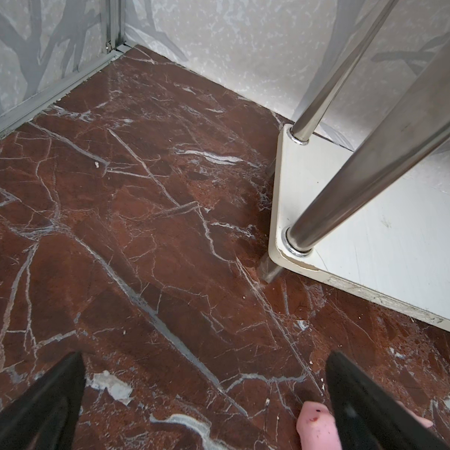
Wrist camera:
1. Robot self-check: advance 2 cm in gripper direction; still short of the pink toy near (316, 426)? Return a boolean.
True
2. Lateral offset direction of the pink toy near (316, 426) relative to the TCP: left or right? Answer in a sentence.
To bring the tool in line with the pink toy near (316, 426), nudge it right.
3. In the wrist cam view, is the pink toy near (316, 426) up or down from where the gripper points, and by how much? Answer in a sentence.
In the gripper's frame, the pink toy near (316, 426)'s up/down displacement from the approach line is 12.8 cm down.
